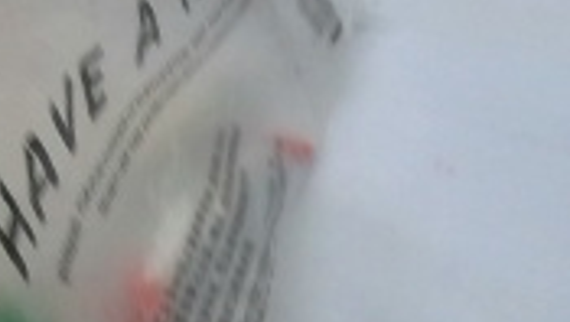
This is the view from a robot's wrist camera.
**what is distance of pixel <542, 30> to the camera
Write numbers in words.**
thirty-two centimetres

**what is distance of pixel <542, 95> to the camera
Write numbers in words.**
twenty-nine centimetres

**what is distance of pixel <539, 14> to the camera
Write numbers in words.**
thirty-four centimetres

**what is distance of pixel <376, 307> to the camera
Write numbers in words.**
twenty-two centimetres

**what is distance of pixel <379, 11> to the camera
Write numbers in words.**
thirty-five centimetres

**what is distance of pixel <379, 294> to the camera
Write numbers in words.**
twenty-two centimetres

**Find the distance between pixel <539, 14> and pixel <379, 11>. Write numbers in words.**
eight centimetres

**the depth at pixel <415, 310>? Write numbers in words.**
twenty-one centimetres

